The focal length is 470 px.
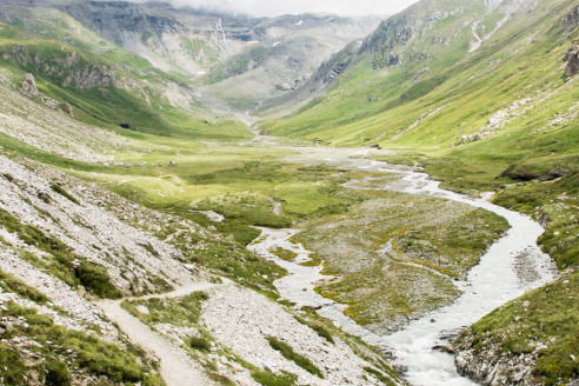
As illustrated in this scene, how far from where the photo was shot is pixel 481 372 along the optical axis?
4582cm

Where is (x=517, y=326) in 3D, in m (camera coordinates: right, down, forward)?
(24.22, 14.24, 48.28)

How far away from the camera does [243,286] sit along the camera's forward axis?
192 feet

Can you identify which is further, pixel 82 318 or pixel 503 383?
pixel 503 383

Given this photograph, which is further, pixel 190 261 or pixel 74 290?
pixel 190 261

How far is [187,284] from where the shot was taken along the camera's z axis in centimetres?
5094

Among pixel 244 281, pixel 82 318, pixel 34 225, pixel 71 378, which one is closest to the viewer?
pixel 71 378

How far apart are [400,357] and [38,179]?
4416cm

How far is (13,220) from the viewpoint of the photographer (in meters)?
35.0

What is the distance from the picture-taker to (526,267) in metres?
76.5

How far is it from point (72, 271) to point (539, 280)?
6421 centimetres

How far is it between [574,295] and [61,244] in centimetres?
5217

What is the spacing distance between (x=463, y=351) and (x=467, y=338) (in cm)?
228

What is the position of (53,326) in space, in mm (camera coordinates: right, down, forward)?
(-11716, 6705, 23939)

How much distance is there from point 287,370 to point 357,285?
43.1 metres

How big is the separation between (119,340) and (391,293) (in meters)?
52.3

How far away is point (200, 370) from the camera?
2833cm

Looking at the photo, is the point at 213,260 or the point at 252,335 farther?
the point at 213,260

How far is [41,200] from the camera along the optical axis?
147 feet

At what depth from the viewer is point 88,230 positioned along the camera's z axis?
4572 centimetres

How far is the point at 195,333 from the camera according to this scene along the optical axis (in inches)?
1366

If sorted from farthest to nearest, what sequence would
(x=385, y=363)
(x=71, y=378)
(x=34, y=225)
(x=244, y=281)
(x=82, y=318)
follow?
(x=244, y=281) > (x=385, y=363) > (x=34, y=225) > (x=82, y=318) > (x=71, y=378)

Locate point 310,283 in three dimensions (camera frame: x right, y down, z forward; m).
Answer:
(3.66, 15.44, 79.36)
